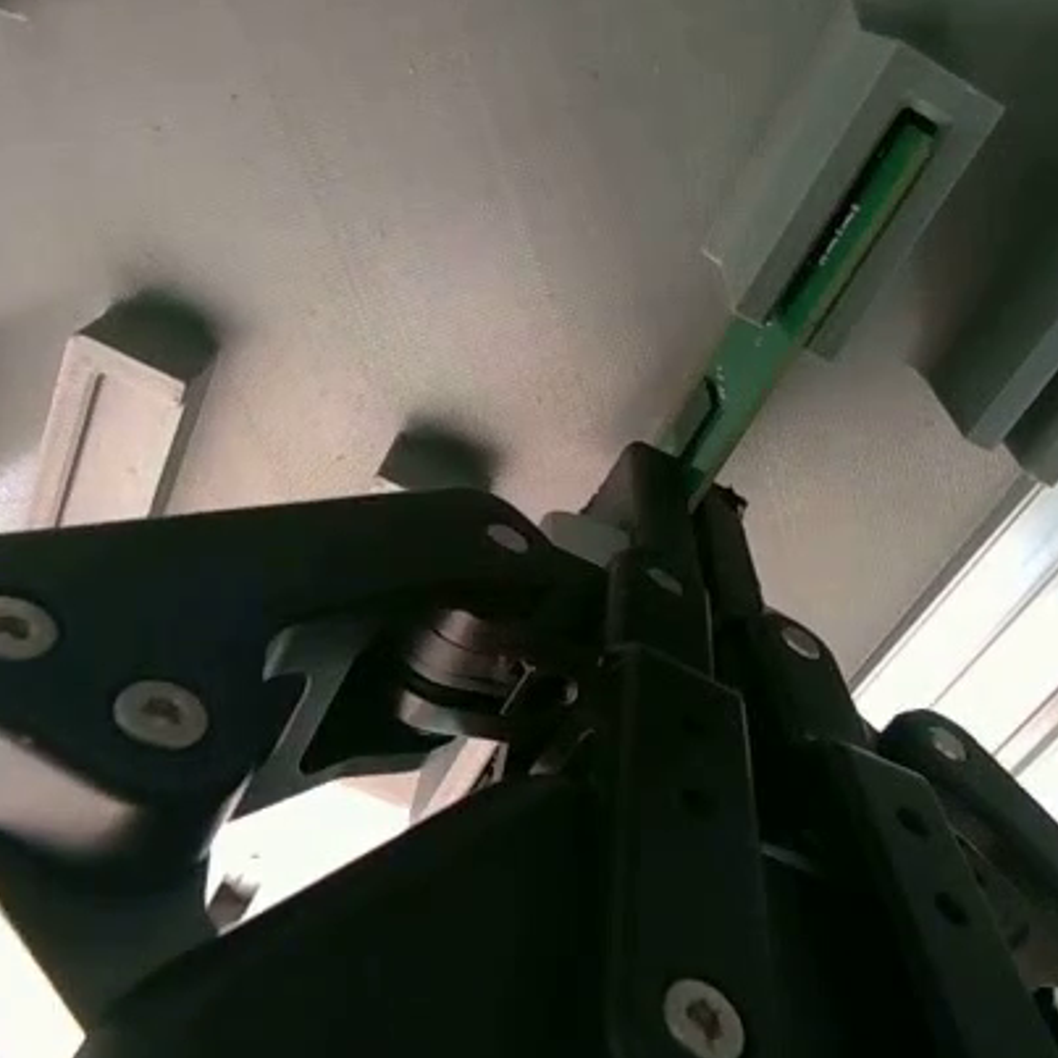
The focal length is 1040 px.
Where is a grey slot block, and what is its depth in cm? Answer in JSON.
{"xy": [865, 77], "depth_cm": 12.0}
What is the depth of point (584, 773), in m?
0.092
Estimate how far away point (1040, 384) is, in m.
0.133
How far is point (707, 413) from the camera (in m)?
0.153
